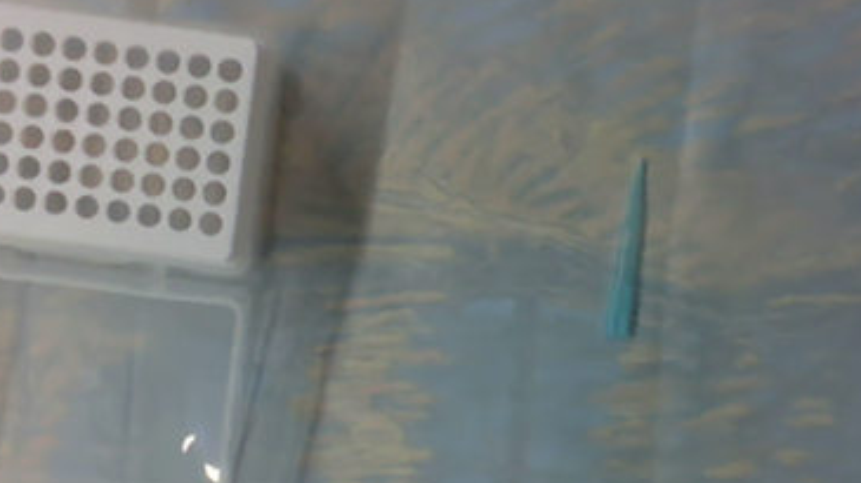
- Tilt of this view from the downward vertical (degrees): 3
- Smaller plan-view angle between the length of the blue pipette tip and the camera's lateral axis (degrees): 83
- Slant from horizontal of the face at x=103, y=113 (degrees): 2
